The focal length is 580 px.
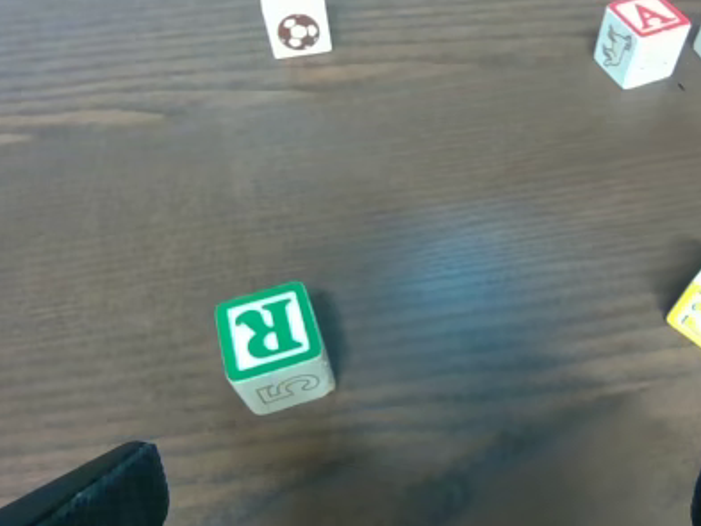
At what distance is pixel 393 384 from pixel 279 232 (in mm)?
84

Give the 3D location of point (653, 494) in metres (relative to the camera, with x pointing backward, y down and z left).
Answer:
(-0.172, 0.074, -0.097)

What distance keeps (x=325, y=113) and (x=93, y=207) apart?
11.2 cm

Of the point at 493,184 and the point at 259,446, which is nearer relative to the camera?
the point at 259,446

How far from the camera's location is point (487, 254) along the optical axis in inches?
9.08

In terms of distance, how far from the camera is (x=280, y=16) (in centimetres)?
29.4

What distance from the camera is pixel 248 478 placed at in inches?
7.62

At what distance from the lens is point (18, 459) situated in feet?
0.681

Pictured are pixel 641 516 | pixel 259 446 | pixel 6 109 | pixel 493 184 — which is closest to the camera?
pixel 641 516

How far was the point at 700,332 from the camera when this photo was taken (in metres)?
0.192

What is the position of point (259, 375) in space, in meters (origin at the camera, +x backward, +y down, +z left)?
(-0.181, 0.034, 0.027)

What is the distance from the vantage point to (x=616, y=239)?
227mm

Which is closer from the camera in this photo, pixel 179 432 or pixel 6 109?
pixel 179 432

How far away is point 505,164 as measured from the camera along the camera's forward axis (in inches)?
10.08

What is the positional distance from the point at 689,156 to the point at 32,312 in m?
0.285

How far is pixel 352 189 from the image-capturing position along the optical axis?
10.15 inches

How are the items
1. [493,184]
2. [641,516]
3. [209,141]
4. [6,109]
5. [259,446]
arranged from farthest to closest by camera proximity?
[6,109] → [209,141] → [493,184] → [259,446] → [641,516]

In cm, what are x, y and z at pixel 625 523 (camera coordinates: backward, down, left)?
(-16.9, 8.1, -8.6)

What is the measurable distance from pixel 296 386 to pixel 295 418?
0.016 meters

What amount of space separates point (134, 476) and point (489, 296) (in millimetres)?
156

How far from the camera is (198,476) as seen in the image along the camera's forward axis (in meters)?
0.196

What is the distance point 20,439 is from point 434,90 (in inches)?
8.94

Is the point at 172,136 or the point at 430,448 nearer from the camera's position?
the point at 430,448
